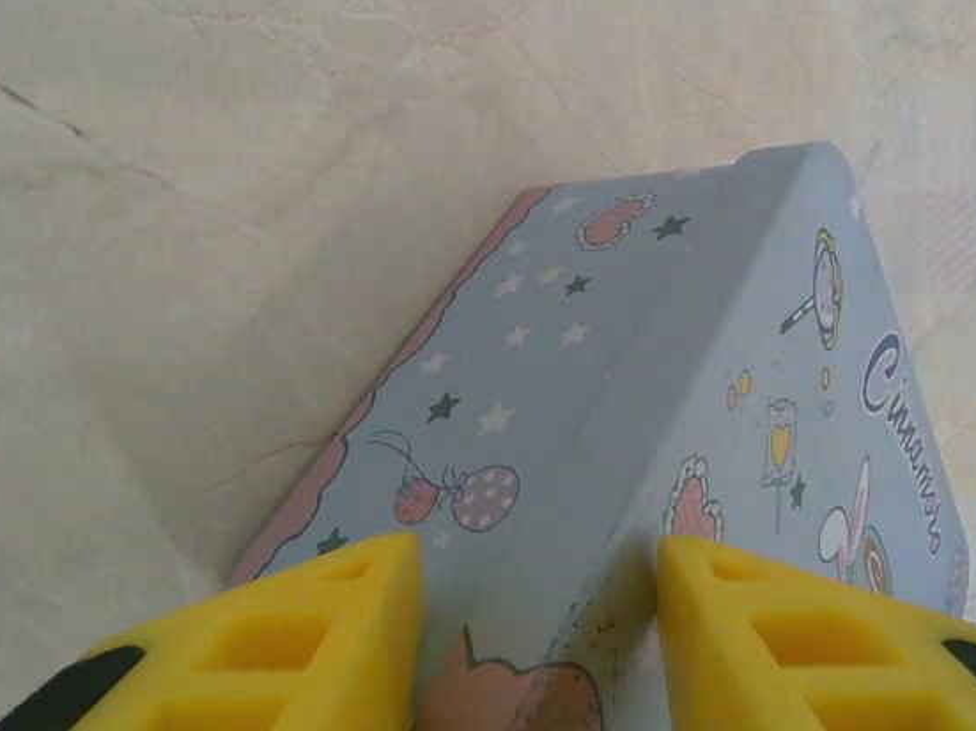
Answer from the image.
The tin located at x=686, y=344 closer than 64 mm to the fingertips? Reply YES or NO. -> YES
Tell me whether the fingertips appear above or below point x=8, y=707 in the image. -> above
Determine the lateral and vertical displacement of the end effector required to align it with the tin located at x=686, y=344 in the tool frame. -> right 22 mm and up 22 mm
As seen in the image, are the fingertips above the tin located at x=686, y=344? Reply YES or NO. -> NO
